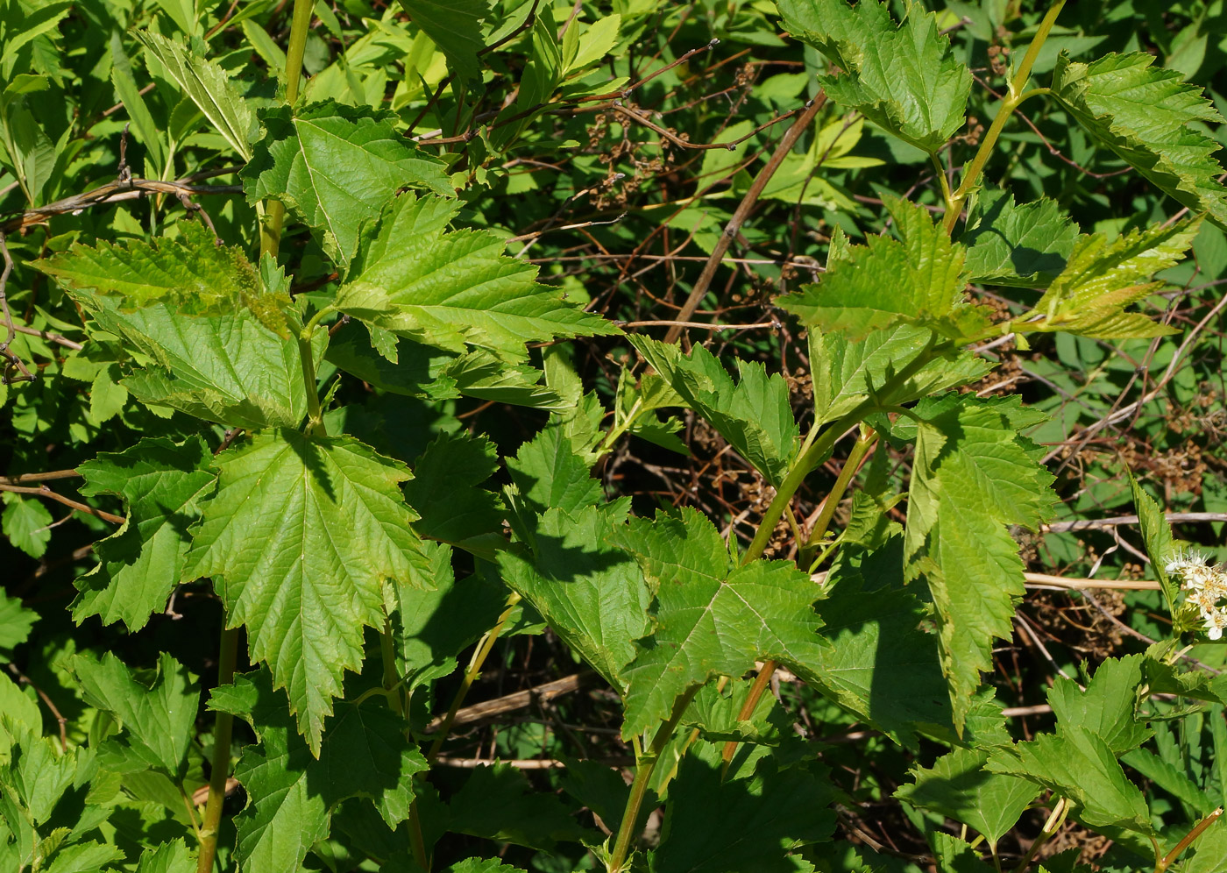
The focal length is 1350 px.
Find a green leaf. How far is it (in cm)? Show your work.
Position in the image: (971, 524)
Endpoints: (959, 728), (975, 399)
Size in pixels = √((975 - 959)² + (728 - 399)²) = 329 px
Real size ≈ 8.6 cm
Distance from the camera = focal length · real size / size in pixels = 1350 · 8.6 / 329 = 35.3 cm
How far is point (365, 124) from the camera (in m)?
0.429
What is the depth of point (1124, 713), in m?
0.530
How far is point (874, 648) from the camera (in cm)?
41.4
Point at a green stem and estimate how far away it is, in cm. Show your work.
Position in the image: (825, 447)
Endpoints: (741, 560), (935, 334)
Size in pixels = √((935 - 741)² + (560 - 334)²) = 298 px
Real size ≈ 8.4 cm
Distance from the camera = focal length · real size / size in pixels = 1350 · 8.4 / 298 = 38.1 cm
